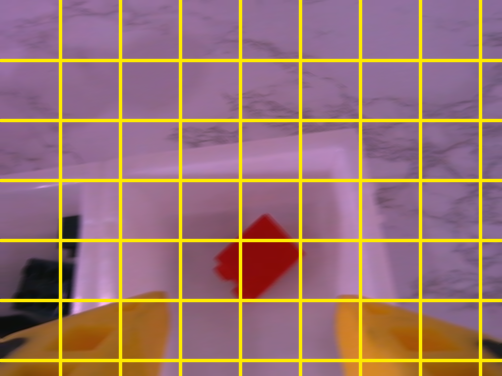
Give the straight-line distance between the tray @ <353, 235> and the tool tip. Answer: 65 mm.
